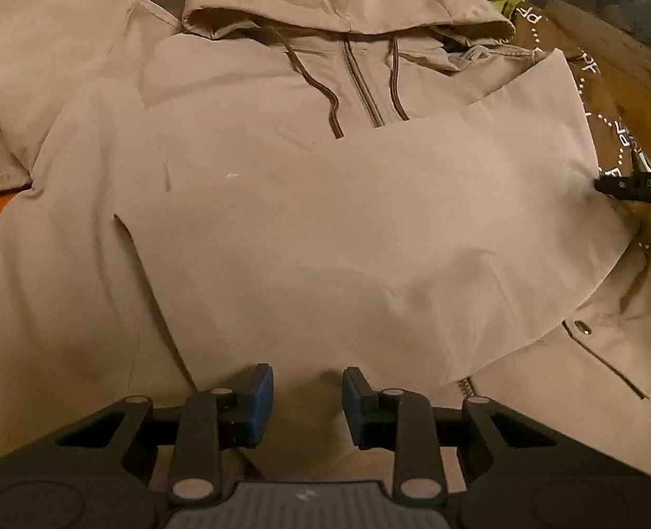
Q1. Compute the norm of the vector from the spot at (168, 41) to the beige hooded jacket @ (304, 234).
A1. 21.6cm.

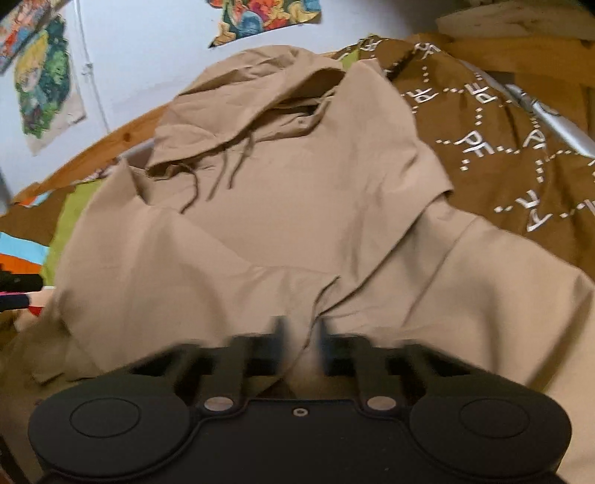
Q2. Compute the norm of the vector from the spot at (431, 126) to the tan hoodie @ (297, 194).
A2. 15.1cm.

